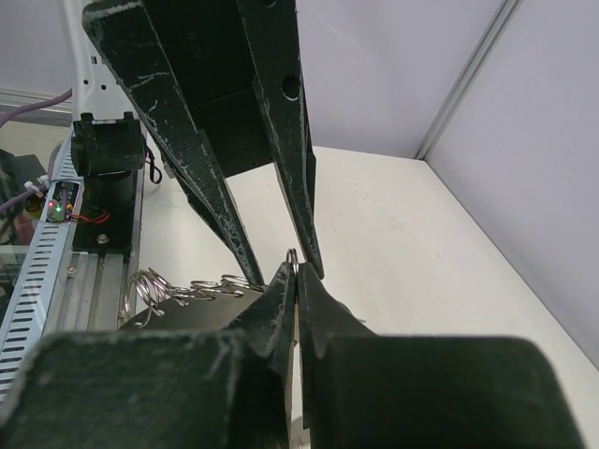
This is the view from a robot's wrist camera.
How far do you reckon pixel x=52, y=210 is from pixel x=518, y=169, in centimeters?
85.6 cm.
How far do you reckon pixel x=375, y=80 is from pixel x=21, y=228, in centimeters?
74.9 cm.
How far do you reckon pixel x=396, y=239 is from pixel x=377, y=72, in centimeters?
41.1 cm.
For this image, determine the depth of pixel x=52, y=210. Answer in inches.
20.1 in.
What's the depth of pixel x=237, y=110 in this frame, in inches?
5.8 in.
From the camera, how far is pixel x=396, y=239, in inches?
27.1 in.
